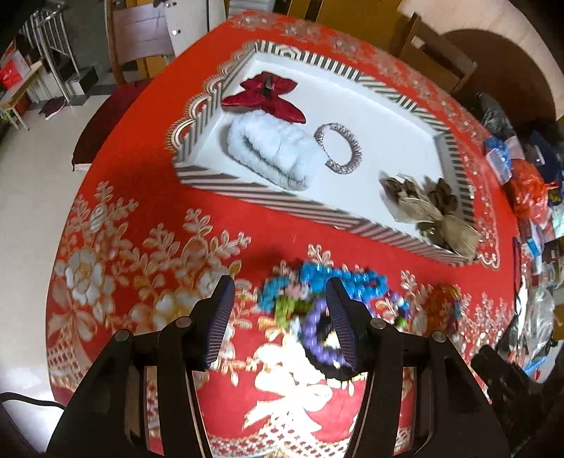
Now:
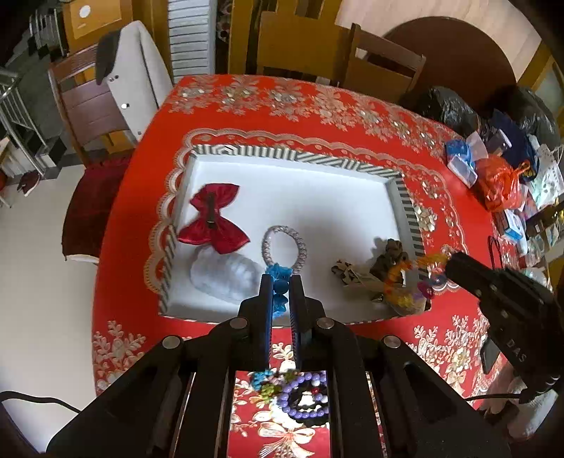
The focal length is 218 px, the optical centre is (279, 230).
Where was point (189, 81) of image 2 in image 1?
[253, 14]
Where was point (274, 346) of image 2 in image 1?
[310, 247]
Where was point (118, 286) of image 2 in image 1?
[129, 145]
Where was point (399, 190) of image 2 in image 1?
[448, 145]
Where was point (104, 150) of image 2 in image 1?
[139, 80]
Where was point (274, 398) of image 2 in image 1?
[295, 321]
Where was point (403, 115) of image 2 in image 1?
[450, 101]
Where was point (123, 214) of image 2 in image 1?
[162, 85]
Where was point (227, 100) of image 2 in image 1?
[290, 31]
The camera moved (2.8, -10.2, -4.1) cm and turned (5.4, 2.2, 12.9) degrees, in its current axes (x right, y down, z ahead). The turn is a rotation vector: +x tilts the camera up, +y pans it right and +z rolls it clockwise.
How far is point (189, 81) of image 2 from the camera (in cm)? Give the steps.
Match in image 1: (253, 14)
Lens distortion: too large to triangulate
Estimated depth ≈ 40.1 cm
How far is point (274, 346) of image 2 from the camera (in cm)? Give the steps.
Match in image 1: (310, 247)
Lens distortion: too large to triangulate
Estimated depth ≈ 21.5 cm
